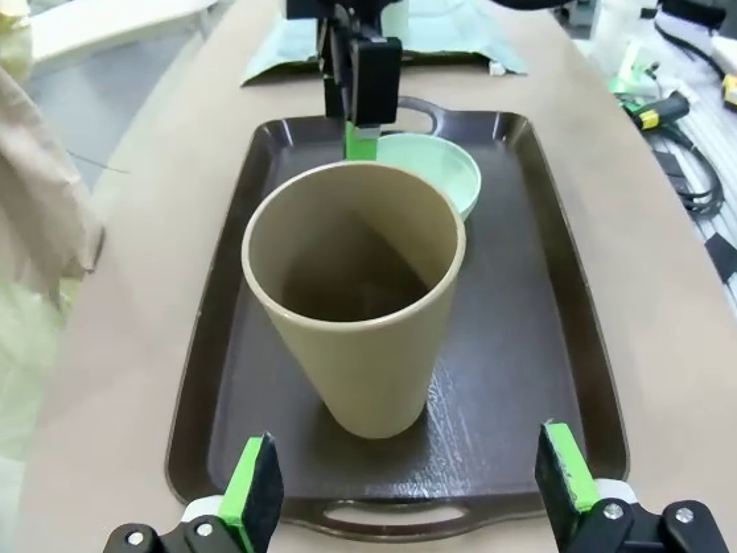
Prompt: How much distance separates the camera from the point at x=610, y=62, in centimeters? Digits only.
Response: 80.7

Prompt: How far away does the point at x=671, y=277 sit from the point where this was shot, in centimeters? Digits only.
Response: 36.0

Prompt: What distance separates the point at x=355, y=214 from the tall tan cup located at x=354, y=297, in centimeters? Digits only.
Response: 6.7

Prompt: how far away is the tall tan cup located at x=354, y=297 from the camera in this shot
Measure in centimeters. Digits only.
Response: 28.2

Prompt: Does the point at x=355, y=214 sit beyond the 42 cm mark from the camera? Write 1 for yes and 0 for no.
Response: 0

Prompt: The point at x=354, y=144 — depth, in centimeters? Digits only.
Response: 32.4

